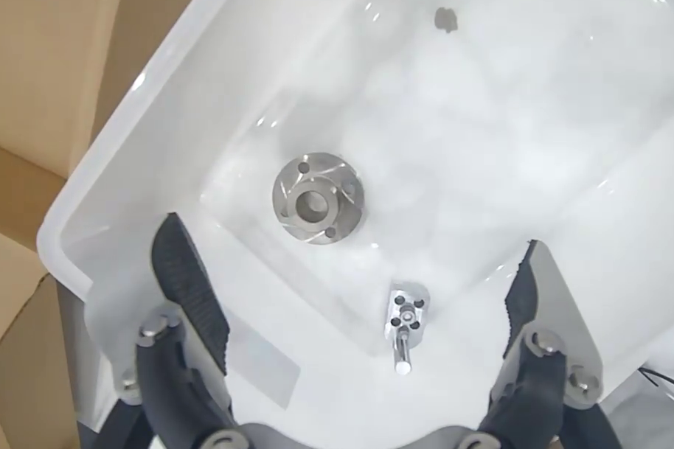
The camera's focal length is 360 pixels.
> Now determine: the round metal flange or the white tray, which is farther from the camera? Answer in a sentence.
Given the round metal flange and the white tray, the farther one from the lens is the round metal flange.
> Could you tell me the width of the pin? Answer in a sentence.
The pin is roughly 2.6 centimeters across.
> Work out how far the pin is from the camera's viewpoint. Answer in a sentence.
From the lens, the pin is about 23.2 centimeters away.
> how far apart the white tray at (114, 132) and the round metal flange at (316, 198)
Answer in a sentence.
The direct distance between the white tray and the round metal flange works out to 10.9 centimeters.
